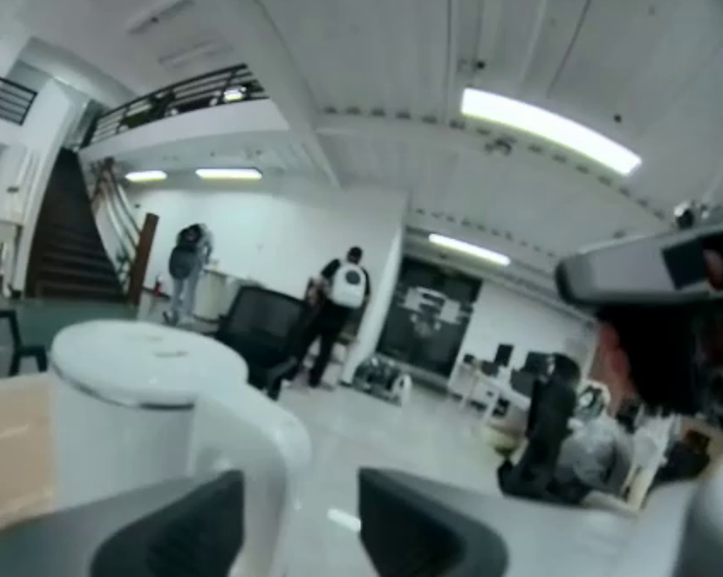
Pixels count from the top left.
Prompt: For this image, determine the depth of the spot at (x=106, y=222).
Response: approximately 2884 mm

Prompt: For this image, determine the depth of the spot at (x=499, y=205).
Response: approximately 3297 mm

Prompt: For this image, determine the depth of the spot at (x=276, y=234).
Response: approximately 3703 mm

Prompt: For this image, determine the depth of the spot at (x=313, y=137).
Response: approximately 2585 mm

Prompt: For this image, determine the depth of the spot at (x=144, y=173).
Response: approximately 3583 mm

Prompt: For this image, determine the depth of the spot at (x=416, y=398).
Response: approximately 3929 mm

